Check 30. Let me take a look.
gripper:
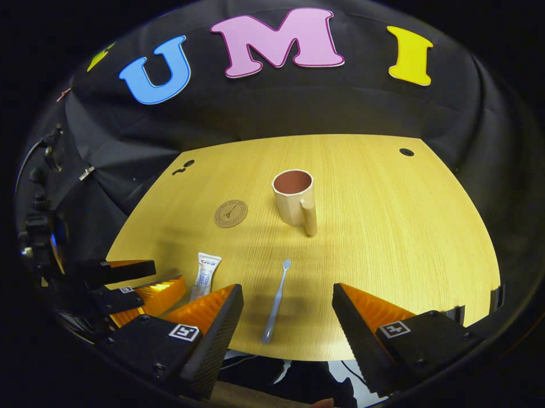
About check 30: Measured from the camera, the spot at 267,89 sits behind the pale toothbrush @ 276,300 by 20.7 centimetres.
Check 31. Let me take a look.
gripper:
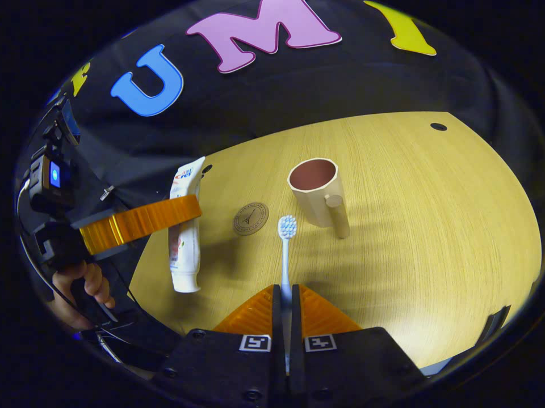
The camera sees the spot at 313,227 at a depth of 30.2 centimetres.
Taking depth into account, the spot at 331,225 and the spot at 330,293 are 12.3 centimetres apart.
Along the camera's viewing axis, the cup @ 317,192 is 23.0 centimetres out.
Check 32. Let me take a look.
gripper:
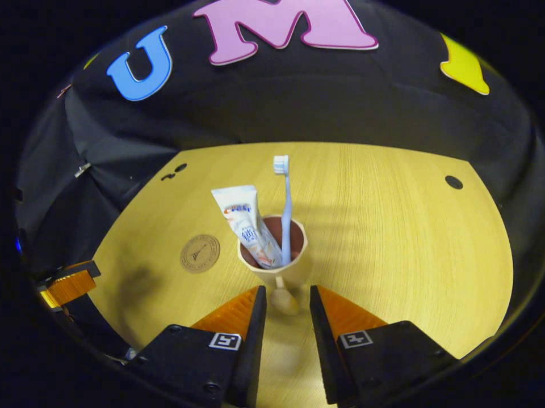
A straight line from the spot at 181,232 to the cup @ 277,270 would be 28.5 centimetres long.
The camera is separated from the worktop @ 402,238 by 22.2 centimetres.
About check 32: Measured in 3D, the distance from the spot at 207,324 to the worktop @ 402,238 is 27.7 centimetres.
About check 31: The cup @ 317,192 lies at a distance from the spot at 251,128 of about 50.3 centimetres.
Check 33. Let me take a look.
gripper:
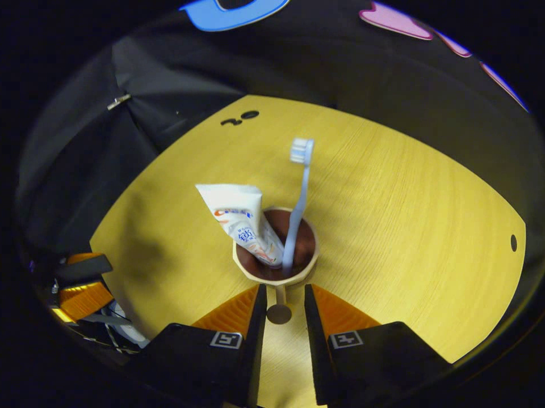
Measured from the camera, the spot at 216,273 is 25.9 centimetres away.
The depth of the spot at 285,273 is 19.5 centimetres.
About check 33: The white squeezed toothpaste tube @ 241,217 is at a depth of 12.1 centimetres.
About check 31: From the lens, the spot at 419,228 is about 20.2 centimetres away.
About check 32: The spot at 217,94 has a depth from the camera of 38.4 centimetres.
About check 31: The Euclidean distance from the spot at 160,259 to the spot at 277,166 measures 44.5 centimetres.
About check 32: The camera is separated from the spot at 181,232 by 35.9 centimetres.
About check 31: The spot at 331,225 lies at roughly 28.1 centimetres from the camera.
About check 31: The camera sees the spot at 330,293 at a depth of 21.2 centimetres.
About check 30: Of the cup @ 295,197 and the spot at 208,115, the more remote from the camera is the spot at 208,115.
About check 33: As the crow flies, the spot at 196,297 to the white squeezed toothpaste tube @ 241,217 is 22.6 centimetres.
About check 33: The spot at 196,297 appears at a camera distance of 24.1 centimetres.
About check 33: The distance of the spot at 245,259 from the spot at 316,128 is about 35.7 centimetres.
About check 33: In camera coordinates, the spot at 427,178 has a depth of 25.6 centimetres.
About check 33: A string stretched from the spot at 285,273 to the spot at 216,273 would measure 12.6 centimetres.
